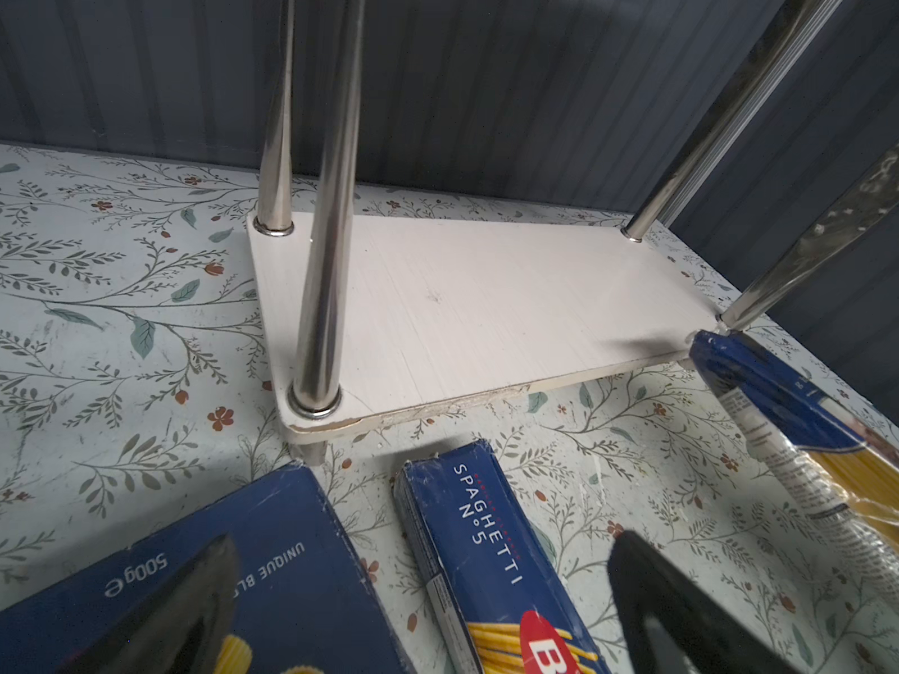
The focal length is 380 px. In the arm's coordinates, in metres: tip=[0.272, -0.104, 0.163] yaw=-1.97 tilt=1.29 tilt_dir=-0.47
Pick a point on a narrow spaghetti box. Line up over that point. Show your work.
Narrow spaghetti box: pixel (511, 623)
Where the gripper would land: (369, 631)
Gap right in the picture ≈ 0.076 m
Gap up in the picture ≈ 0.013 m
Picture right, in the arm's axes = (cos(yaw), sin(yaw)) = (cos(-1.97), sin(-1.97)) = (-0.389, -0.921)
Picture up, in the arm's axes = (-sin(yaw), cos(yaw)) = (0.921, -0.389)
Move = gap right × picture right + gap up × picture up = 0.076 × (-0.389, -0.921) + 0.013 × (0.921, -0.389) = (-0.018, -0.075) m
Goal = tip + move = (0.272, -0.104) + (-0.018, -0.075) = (0.254, -0.179) m
Length of the move = √((-0.018)² + (-0.075)²) = 0.077 m
Lined up to begin with (within 0.02 m)? 0.077 ≥ 0.02, so no
